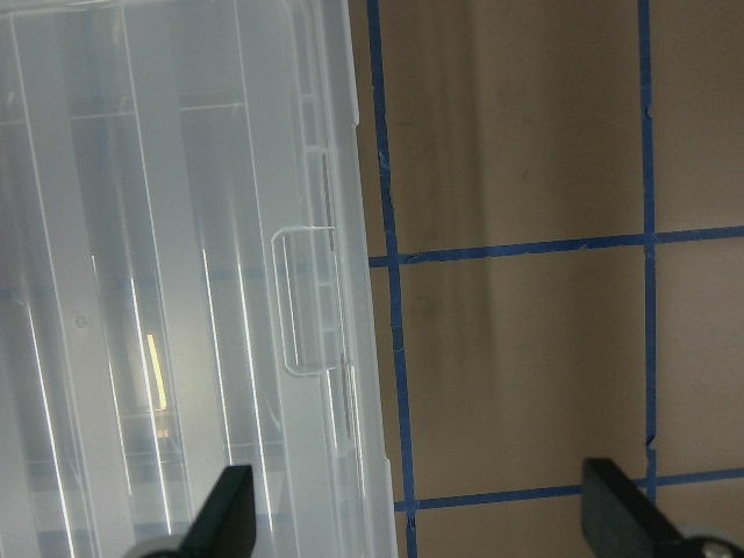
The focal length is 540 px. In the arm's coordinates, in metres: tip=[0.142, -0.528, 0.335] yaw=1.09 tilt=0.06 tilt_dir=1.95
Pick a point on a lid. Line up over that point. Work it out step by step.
Lid: pixel (176, 292)
Going straight down, the gripper lands at: (377, 320)
Error right in the image ≈ -0.173 m
Error up in the image ≈ 0.033 m
Image right, in the arm's axes = (cos(yaw), sin(yaw)) = (cos(1.09), sin(1.09)) = (0.462, 0.887)
Image up, in the arm's axes = (-sin(yaw), cos(yaw)) = (-0.887, 0.462)
Move = error right × image right + error up × image up = -0.173 × (0.462, 0.887) + 0.033 × (-0.887, 0.462) = (-0.109, -0.138) m
Goal = tip + move = (0.142, -0.528) + (-0.109, -0.138) = (0.033, -0.666) m
Distance to move = √((-0.109)² + (-0.138)²) = 0.176 m
Already lined up (within 0.02 m)? 0.176 ≥ 0.02, so no
